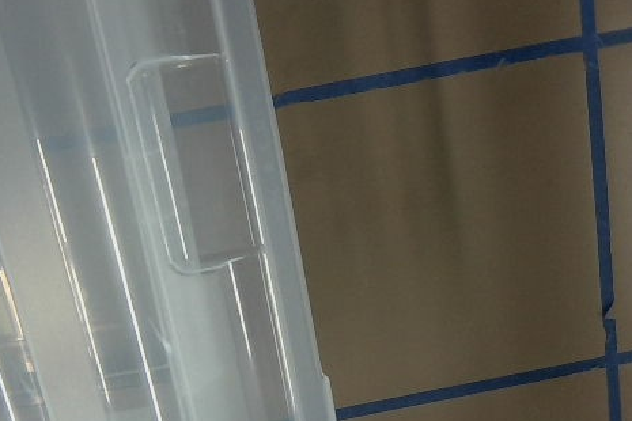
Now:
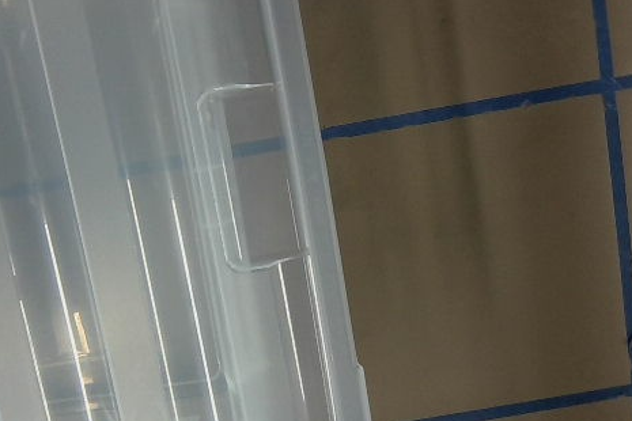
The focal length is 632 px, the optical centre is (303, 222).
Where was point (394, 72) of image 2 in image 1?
[358, 28]
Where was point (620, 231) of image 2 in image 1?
[598, 200]
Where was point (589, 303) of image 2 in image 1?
[564, 276]
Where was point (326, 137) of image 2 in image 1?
[283, 104]
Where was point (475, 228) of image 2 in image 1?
[445, 200]
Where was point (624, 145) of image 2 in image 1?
[605, 108]
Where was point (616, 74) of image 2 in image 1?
[599, 29]
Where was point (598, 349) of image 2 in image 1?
[572, 323]
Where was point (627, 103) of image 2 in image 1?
[609, 62]
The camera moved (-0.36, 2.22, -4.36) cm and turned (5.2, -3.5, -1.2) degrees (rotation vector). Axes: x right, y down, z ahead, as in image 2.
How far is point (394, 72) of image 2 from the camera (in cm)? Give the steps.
Match in image 1: (358, 28)
Lens distortion: small
Corrected for the turn = (358, 28) rotated by (-5.2, 3.5, 1.2) degrees = (399, 90)
Disparity in y = 90 - 72 = 18 px
Pixels from centre = 90 - 222 = -132 px
Depth = (focal length × move down - pixels from centre × move ahead) / disparity = (632 × 2.22 - (-132) × (-4.36)) / 18 = (1403.04 - 575.52) / 18 = 827.52 / 18 = 46.0 cm
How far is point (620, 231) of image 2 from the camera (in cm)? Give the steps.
Match in image 1: (598, 200)
Lens distortion: small
Corrected for the turn = (598, 200) rotated by (-5.2, 3.5, 1.2) degrees = (647, 264)
Disparity in y = 264 - 231 = 33 px
Pixels from centre = 264 - 222 = 42 px
Depth = (focal length × move down - pixels from centre × move ahead) / disparity = (632 × 2.22 - 42 × (-4.36)) / 33 = (1403.04 - (-183.12)) / 33 = 1586.16 / 33 = 48.1 cm
